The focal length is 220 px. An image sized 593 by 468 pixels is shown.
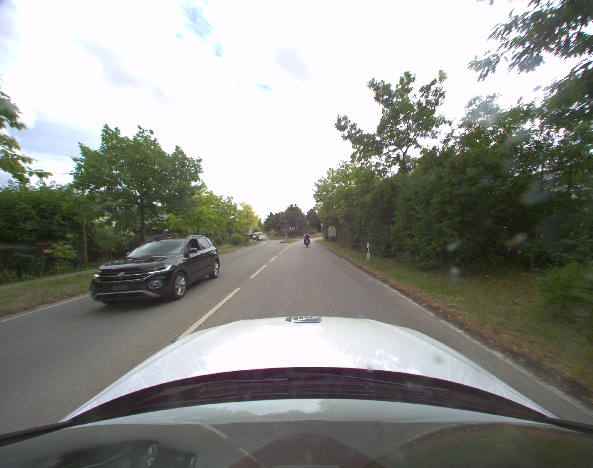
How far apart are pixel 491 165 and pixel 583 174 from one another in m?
3.02

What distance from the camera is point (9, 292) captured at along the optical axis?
6797mm

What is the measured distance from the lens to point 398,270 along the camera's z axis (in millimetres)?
8244

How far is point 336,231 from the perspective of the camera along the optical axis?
32.6 m

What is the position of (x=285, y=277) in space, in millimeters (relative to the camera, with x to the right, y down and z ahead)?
(-504, 1523, 7614)

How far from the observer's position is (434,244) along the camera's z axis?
743 centimetres

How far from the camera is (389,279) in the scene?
683 cm

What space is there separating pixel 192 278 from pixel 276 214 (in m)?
63.3

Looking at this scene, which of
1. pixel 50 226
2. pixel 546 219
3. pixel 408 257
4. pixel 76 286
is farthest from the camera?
pixel 50 226

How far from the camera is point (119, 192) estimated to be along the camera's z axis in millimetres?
11789

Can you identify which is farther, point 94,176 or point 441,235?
point 94,176

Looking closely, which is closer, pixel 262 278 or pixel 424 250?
pixel 262 278

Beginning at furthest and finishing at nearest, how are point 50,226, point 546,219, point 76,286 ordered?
point 50,226 → point 76,286 → point 546,219

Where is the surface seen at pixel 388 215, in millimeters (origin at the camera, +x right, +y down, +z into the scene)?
(4657, -882, 11776)

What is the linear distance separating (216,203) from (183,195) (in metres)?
8.87

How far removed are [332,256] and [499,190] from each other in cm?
909

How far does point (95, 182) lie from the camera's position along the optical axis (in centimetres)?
992

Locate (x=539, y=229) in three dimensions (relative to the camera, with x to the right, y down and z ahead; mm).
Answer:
(7016, -92, 6514)

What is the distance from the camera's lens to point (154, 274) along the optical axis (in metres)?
5.42

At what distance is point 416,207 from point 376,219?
4.90m

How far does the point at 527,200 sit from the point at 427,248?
317 centimetres

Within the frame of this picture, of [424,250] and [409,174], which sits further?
[409,174]

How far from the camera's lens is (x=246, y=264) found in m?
11.0
